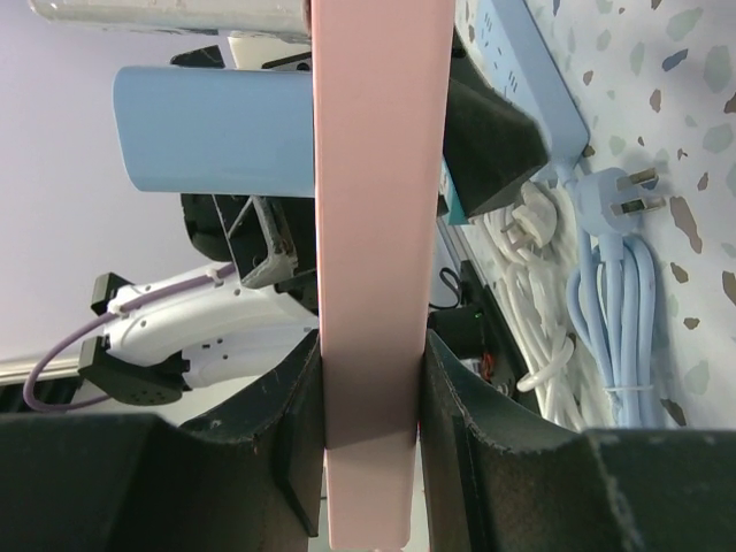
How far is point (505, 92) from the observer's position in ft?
1.120

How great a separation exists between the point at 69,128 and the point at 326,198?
894 millimetres

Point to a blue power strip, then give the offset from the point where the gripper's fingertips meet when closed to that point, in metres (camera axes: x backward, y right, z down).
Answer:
(518, 69), offset (-0.172, 0.102, -0.171)

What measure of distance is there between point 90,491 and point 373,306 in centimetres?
7.9

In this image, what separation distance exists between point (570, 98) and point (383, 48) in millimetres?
265

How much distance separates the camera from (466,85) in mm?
153

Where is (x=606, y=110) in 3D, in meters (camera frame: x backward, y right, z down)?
(-0.266, 0.136, -0.102)

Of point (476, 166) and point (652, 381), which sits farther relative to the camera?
point (652, 381)

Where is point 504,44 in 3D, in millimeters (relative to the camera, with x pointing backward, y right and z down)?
(-336, 95, -179)

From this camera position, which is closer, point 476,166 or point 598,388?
point 476,166

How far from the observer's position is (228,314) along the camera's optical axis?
0.378 m

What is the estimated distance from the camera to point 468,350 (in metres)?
0.518

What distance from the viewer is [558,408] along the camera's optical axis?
1.063ft

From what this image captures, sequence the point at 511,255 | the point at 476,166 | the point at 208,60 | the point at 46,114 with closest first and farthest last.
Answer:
the point at 476,166 < the point at 208,60 < the point at 511,255 < the point at 46,114

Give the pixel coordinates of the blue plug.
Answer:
(213, 129)

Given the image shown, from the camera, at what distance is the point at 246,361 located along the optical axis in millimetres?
467

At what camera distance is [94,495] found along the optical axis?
0.031 metres

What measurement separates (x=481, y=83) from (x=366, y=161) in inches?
3.37

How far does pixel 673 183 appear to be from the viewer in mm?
220
